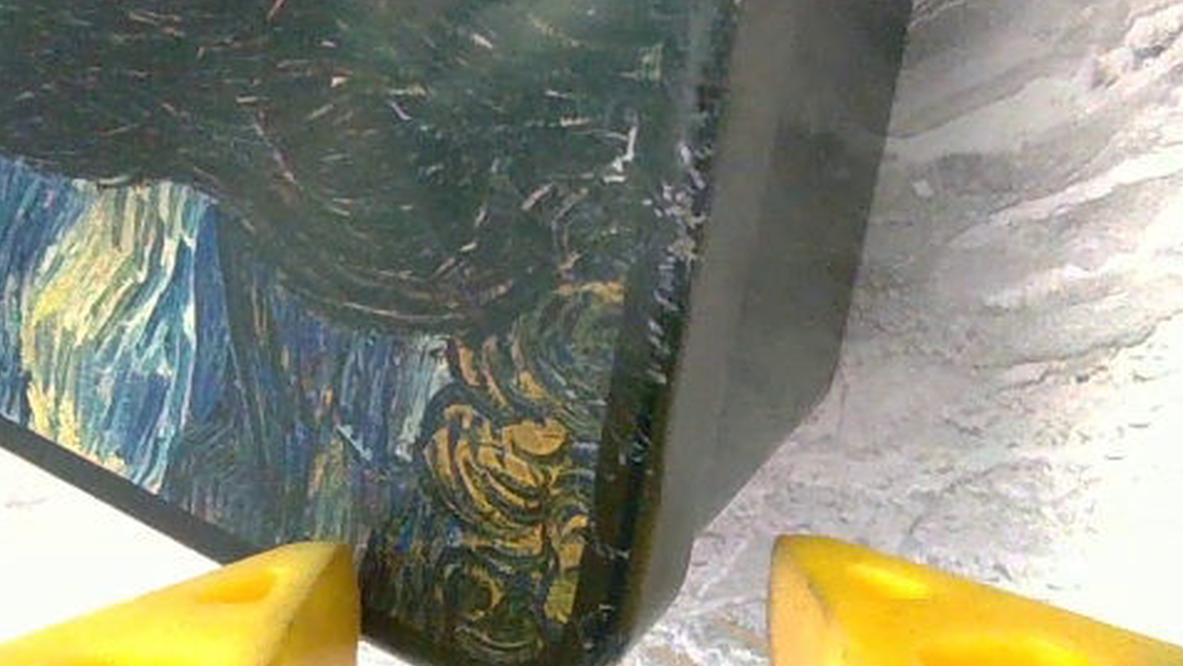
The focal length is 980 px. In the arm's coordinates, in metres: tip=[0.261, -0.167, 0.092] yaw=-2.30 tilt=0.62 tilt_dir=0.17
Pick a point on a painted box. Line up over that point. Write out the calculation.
Painted box: pixel (309, 78)
Where the gripper would land: (557, 594)
Gap right in the picture ≈ -0.019 m
Gap up in the picture ≈ 0.049 m
Picture right, in the arm's axes = (cos(yaw), sin(yaw)) = (cos(-2.30), sin(-2.30)) = (-0.666, -0.746)
Picture up, in the arm's axes = (-sin(yaw), cos(yaw)) = (0.746, -0.666)
Move = gap right · picture right + gap up · picture up = -0.019 · (-0.666, -0.746) + 0.049 · (0.746, -0.666) = (0.049, -0.018) m
New position = tip + move = (0.261, -0.167) + (0.049, -0.018) = (0.310, -0.185) m
Length of the move = √(0.049² + (-0.018)²) = 0.052 m
Lined up to begin with (within 0.02 m)? 0.052 ≥ 0.02, so no
